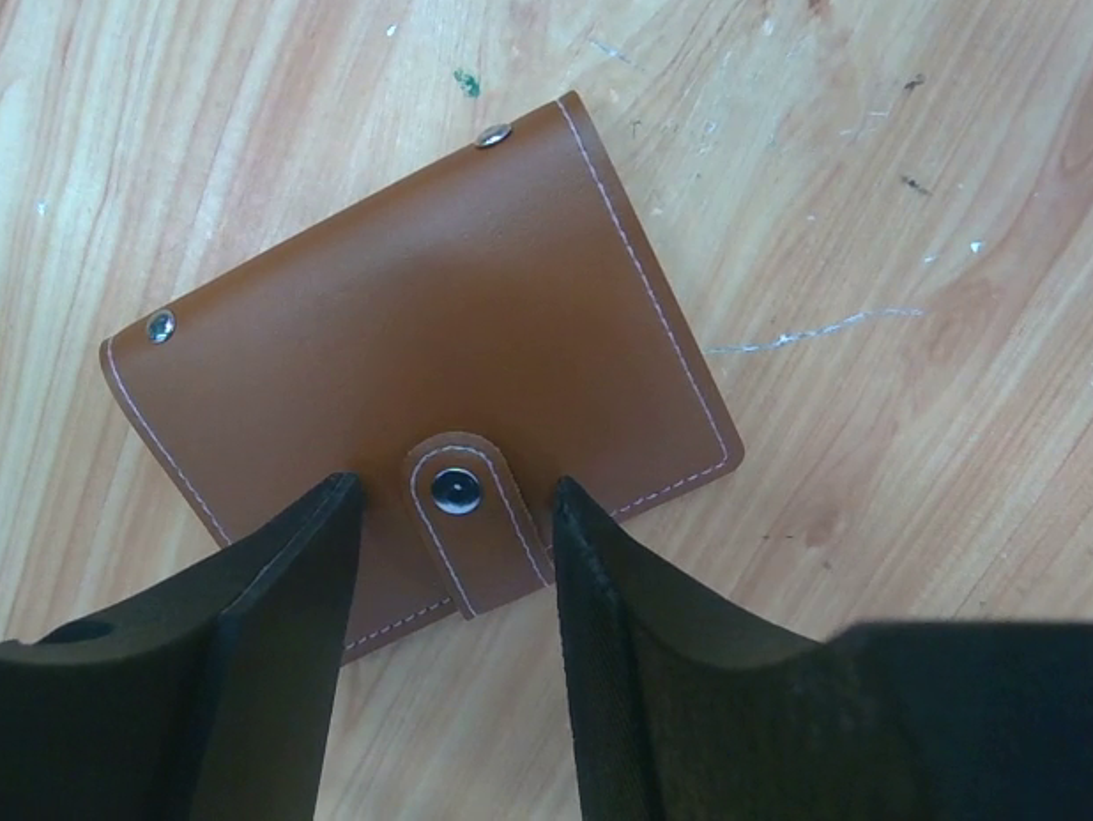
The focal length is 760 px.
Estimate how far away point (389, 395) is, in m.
0.143
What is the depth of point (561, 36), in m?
0.141
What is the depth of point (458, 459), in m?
0.141
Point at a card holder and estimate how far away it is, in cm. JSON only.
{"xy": [446, 351], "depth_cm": 14.1}
